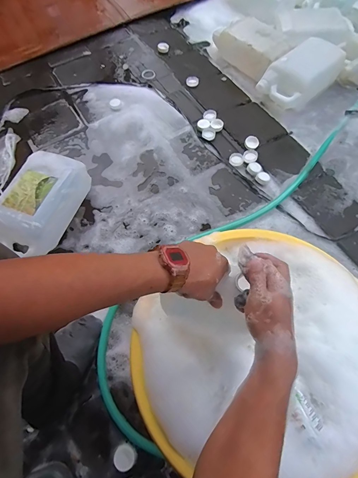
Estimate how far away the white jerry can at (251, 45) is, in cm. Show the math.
Endpoints: (214, 31), (260, 78)
Physical size ≈ 27.1 cm
Size in pixels = √((260 - 214)² + (78 - 31)²) = 66 px
Focal length ≈ 280 px
Depth = focal length × physical size / size in pixels = 280 × 27.1 / 66 = 115.0 cm
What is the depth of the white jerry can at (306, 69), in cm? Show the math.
Endpoints: (271, 99), (336, 45)
Physical size ≈ 32.5 cm
Size in pixels = √((336 - 271)² + (99 - 45)²) = 85 px
Depth = focal length × physical size / size in pixels = 280 × 32.5 / 85 = 107.1 cm
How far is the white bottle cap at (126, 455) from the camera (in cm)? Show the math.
Endpoints: (125, 442), (125, 472)
Physical size ≈ 6.4 cm
Size in pixels = 472 - 442 = 30 px
Depth = focal length × physical size / size in pixels = 280 × 6.4 / 30 = 59.7 cm
